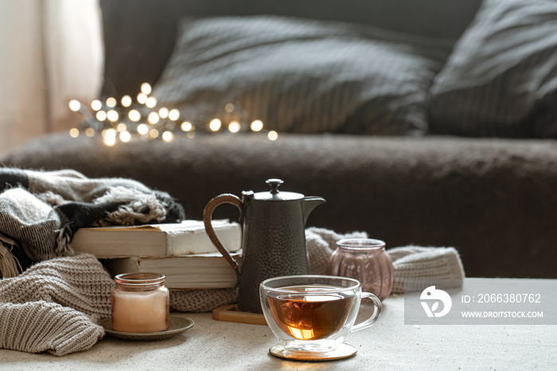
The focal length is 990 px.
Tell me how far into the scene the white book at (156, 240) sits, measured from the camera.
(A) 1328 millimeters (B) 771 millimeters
A
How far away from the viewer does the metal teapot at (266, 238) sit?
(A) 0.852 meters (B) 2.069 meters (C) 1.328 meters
C
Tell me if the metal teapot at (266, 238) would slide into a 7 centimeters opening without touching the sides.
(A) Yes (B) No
B
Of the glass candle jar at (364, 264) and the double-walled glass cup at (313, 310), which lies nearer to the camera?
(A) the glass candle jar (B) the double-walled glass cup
B
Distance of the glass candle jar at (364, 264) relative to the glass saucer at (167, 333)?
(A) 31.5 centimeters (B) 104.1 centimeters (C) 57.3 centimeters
A
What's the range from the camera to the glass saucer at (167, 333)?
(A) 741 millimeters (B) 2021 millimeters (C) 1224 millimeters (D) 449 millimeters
C
